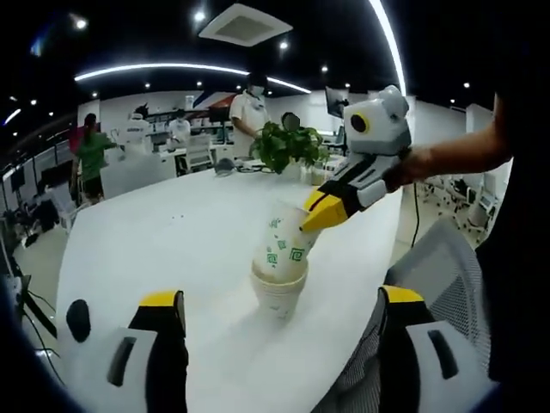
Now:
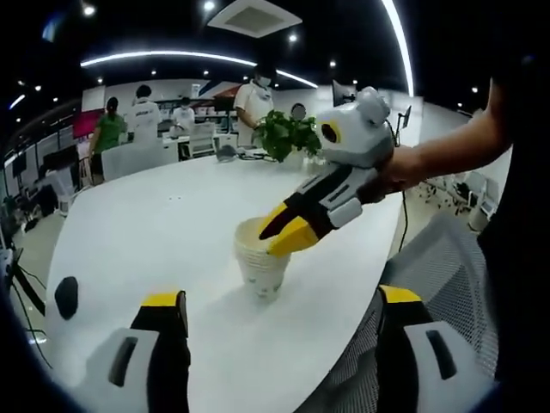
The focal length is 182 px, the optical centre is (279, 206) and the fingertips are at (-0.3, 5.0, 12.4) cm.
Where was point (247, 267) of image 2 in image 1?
[261, 286]
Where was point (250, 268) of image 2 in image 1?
[264, 287]
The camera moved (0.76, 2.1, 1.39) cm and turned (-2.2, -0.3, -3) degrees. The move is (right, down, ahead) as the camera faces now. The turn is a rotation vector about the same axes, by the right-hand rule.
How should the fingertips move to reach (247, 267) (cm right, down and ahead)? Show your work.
Same point in image 1: (261, 286)
Lens distortion: too large to triangulate
Depth ≈ 20.1 cm
Right of the camera ≈ -3.6 cm
Down from the camera ≈ 7.1 cm
From the fingertips = (right, down, depth) - fingertips = (-3.6, 7.1, 20.1) - (-0.3, 5.0, 12.4) = (-3.3, 2.1, 7.7) cm
Would closing now pinch that exact spot? no
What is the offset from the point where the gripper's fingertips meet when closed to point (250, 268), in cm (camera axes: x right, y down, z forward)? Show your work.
Same point in image 1: (264, 287)
Lens distortion: too large to triangulate
Depth ≈ 20.1 cm
Right of the camera ≈ -3.3 cm
Down from the camera ≈ 7.3 cm
From the fingertips = (right, down, depth) - fingertips = (-3.3, 7.3, 20.1) - (-0.3, 5.0, 12.4) = (-3.0, 2.3, 7.7) cm
Would closing now pinch that exact spot? no
